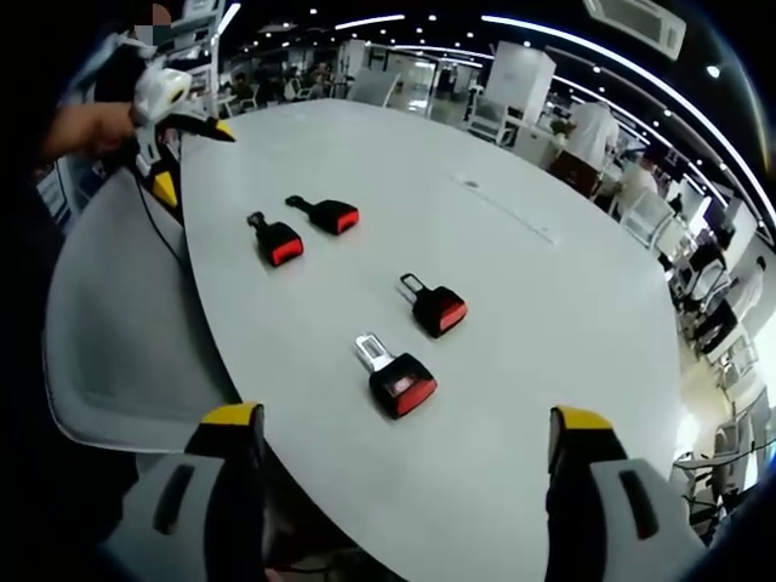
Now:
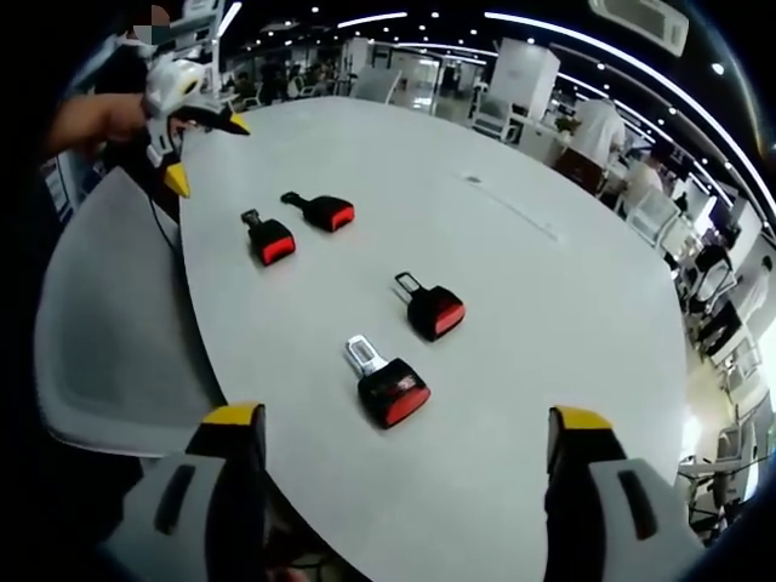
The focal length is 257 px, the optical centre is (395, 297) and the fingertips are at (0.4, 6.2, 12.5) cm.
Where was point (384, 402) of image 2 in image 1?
[394, 394]
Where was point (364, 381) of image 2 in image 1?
[374, 375]
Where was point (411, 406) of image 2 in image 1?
[420, 397]
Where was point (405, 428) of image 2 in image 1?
[414, 420]
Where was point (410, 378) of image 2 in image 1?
[418, 372]
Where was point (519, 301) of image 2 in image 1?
[517, 300]
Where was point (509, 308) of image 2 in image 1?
[508, 307]
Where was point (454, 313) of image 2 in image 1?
[456, 311]
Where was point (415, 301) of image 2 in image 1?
[419, 300]
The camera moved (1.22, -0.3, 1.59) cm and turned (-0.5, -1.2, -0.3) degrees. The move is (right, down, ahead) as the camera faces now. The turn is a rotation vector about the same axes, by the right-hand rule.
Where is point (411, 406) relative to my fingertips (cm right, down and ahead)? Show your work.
Match in image 1: (420, 397)
Lens distortion: small
Without the rotation = (420, 397) rotated by (0.5, 1.2, 0.3) degrees = (425, 395)
Disparity in x = 425 - 411 = 14 px
Pixels from centre = 425 - 395 = 30 px
Depth = (focal length × move right - pixels from centre × move ahead) / disparity = (257 × 1.22 - 30 × 1.59) / 14 = (313.54 - 47.7) / 14 = 265.84 / 14 = 19.0 cm
Right of the camera ≈ 1.3 cm
Down from the camera ≈ 8.7 cm
From the fingertips = (right, down, depth) - fingertips = (1.3, 8.7, 19.0) - (0.4, 6.2, 12.5) = (0.9, 2.5, 6.5) cm
Would the fingertips close on that exact spot? no
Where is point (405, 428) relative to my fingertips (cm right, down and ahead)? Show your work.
Match in image 1: (414, 420)
Lens distortion: small
Without the rotation = (414, 420) rotated by (0.5, 1.2, 0.3) degrees = (419, 418)
Disparity in x = 419 - 405 = 14 px
Pixels from centre = 419 - 395 = 24 px
Depth = (focal length × move right - pixels from centre × move ahead) / disparity = (257 × 1.22 - 24 × 1.59) / 14 = (313.54 - 38.16) / 14 = 275.38 / 14 = 19.7 cm
Right of the camera ≈ 0.8 cm
Down from the camera ≈ 11.1 cm
From the fingertips = (right, down, depth) - fingertips = (0.8, 11.1, 19.7) - (0.4, 6.2, 12.5) = (0.4, 4.9, 7.2) cm
Would the fingertips close on that exact spot? no
